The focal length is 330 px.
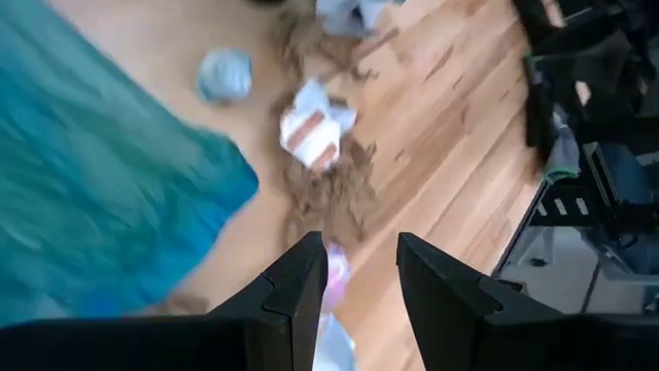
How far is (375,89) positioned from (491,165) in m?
0.244

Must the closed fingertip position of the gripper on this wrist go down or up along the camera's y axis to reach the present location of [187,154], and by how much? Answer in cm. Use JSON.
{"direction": "up", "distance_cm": 4.2}

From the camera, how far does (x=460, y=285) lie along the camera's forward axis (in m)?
0.069

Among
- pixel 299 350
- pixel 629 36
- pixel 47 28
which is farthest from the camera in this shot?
pixel 629 36

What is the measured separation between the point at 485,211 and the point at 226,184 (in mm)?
400

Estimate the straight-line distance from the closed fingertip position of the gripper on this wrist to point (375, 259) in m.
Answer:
0.273

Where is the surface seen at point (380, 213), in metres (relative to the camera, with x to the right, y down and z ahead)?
(0.055, 0.029, 0.385)

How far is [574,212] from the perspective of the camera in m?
0.791

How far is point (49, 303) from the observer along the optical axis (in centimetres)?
18.9

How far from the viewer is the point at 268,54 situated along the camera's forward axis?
1.070 feet

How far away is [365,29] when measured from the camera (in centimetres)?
37.6

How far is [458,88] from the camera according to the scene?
0.489 meters

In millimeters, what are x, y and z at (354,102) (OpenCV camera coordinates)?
(25, -97, 379)

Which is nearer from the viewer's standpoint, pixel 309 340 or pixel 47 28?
pixel 309 340

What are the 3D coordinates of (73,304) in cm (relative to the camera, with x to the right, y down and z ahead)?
(-15.2, 6.8, 19.3)

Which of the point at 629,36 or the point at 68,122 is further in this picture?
the point at 629,36

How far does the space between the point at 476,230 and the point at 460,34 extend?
11.66 inches

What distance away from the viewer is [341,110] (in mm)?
339

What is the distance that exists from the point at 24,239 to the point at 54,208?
2.2 cm

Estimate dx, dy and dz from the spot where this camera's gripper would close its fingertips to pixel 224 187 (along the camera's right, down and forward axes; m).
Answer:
(-0.087, -0.020, 0.130)

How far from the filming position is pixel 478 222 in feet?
1.589

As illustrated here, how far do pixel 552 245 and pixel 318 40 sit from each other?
2.334 m

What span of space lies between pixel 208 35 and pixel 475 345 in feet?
1.043

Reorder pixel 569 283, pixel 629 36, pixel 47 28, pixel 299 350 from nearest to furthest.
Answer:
1. pixel 299 350
2. pixel 47 28
3. pixel 629 36
4. pixel 569 283

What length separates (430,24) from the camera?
1.531 ft

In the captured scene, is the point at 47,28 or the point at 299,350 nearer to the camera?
the point at 299,350

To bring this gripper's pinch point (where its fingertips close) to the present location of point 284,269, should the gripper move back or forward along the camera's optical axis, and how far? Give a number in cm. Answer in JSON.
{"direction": "back", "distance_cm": 3.4}
